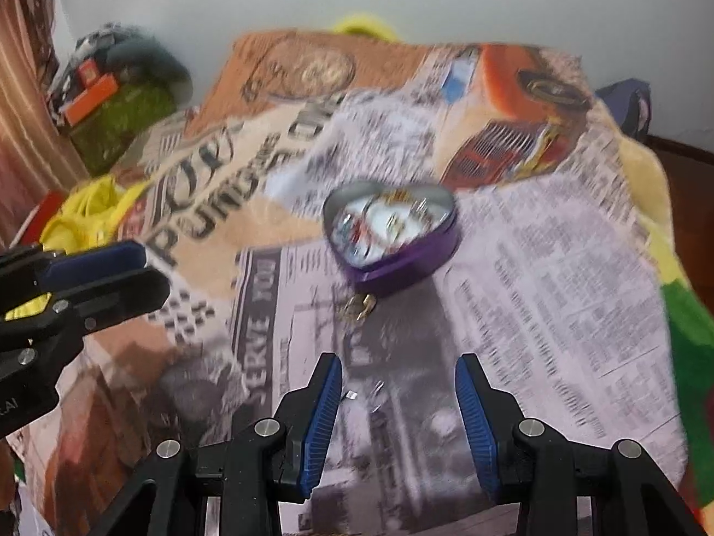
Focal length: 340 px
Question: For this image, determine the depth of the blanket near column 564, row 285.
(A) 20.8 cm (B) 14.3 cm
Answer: A

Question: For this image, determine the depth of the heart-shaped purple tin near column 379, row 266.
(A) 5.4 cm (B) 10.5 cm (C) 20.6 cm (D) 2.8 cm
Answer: C

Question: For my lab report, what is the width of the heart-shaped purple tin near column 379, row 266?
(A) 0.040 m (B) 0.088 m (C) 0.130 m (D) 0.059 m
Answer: B

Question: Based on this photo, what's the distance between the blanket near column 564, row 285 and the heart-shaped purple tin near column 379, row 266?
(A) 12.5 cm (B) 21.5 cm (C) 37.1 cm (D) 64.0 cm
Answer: A

